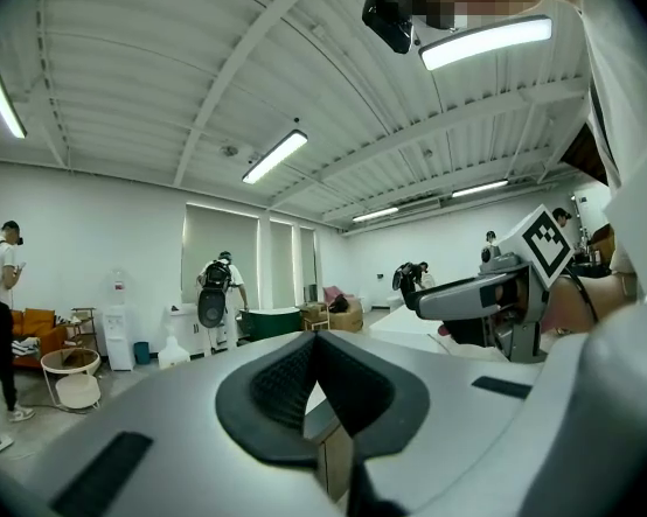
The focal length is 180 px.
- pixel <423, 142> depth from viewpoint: 2.0 metres
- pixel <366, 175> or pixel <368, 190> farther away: pixel <368, 190>
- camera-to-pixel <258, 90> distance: 1.1 metres
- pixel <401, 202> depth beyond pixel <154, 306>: 2.3 metres
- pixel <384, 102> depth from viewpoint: 1.4 metres
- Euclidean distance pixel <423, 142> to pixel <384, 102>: 1.0 metres
